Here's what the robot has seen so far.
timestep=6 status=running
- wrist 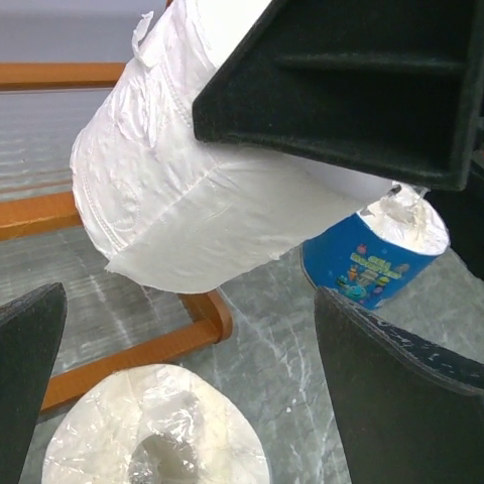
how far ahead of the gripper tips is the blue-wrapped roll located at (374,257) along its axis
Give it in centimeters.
16.7
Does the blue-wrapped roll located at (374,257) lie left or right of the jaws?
right
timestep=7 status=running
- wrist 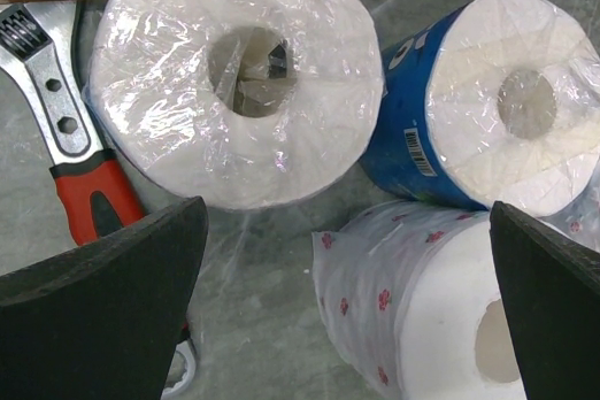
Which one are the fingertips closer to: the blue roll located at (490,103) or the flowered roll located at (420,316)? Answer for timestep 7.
flowered roll
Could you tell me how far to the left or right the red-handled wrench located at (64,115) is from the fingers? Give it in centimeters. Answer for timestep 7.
left by 14.5
